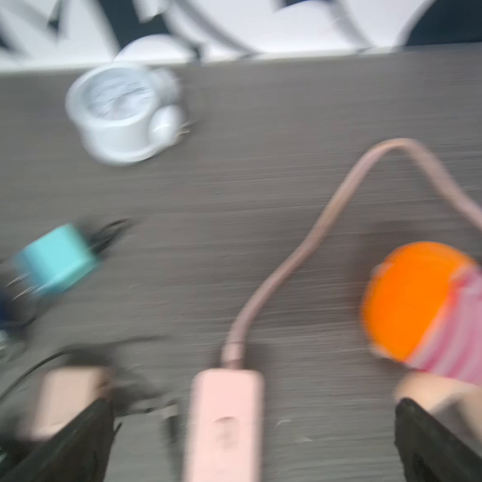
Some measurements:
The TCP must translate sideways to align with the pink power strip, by 3 cm to the left.
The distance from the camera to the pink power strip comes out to 19 cm.
